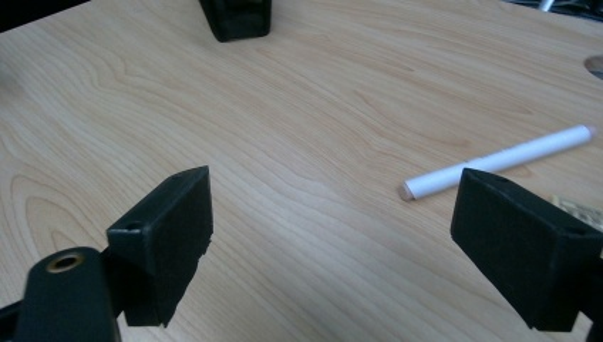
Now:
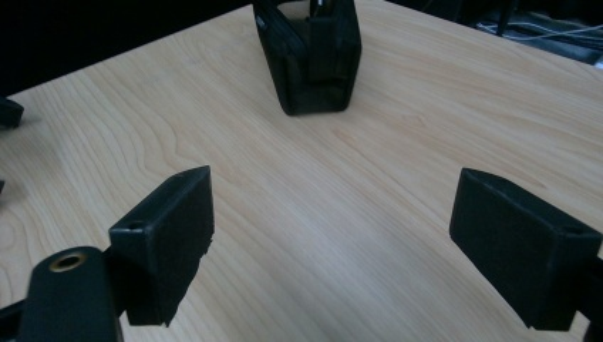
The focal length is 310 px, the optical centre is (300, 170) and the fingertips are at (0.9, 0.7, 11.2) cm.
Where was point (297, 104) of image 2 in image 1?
[226, 31]
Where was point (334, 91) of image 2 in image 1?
[255, 19]
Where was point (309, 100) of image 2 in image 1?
[235, 27]
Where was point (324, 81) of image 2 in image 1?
[243, 7]
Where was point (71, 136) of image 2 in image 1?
[30, 69]
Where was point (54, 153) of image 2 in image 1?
[15, 82]
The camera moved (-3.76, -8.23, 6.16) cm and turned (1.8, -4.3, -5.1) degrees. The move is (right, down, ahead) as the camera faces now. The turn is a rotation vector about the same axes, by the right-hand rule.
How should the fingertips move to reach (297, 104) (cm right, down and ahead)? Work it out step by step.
In image 1: (226, 31)
Lens distortion: small
Without the rotation = (226, 31) rotated by (-1.8, 4.3, 5.1) degrees = (263, 39)
Parallax in y = 39 - 104 = -65 px
Pixels from centre = 39 - 170 = -131 px
Depth = (focal length * move down - pixels from centre * move ahead) / parallax = (310 * (-8.23) - (-131) * 6.16) / (-65) = (-2551.3 - (-806.96)) / (-65) = -1744.34 / (-65) = 26.8 cm
Right of the camera = (x - centre x) * depth / focal length = (297 - 300) * 26.8 / 310 = -0.3 cm
Down from the camera = (y - centre y) * depth / focal length = (104 - 170) * 26.8 / 310 = -5.7 cm
From the fingertips = (right, down, depth) - fingertips = (-0.3, -5.7, 26.8) - (0.9, 0.7, 11.2) = (-1.2, -6.4, 15.6) cm
Between the fingers? no
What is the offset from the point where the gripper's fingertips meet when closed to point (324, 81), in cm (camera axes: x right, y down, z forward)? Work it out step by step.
In image 1: (243, 7)
Lens distortion: small
Without the rotation = (243, 7) rotated by (-1.8, 4.3, 5.1) degrees = (281, 17)
Parallax in y = 17 - 81 = -64 px
Pixels from centre = 17 - 170 = -153 px
Depth = (focal length * move down - pixels from centre * move ahead) / parallax = (310 * (-8.23) - (-153) * 6.16) / (-64) = (-2551.3 - (-942.48)) / (-64) = -1608.82 / (-64) = 25.1 cm
Right of the camera = (x - centre x) * depth / focal length = (324 - 300) * 25.1 / 310 = 1.9 cm
Down from the camera = (y - centre y) * depth / focal length = (81 - 170) * 25.1 / 310 = -7.2 cm
From the fingertips = (right, down, depth) - fingertips = (1.9, -7.2, 25.1) - (0.9, 0.7, 11.2) = (1.0, -7.9, 13.9) cm
Between the fingers? no
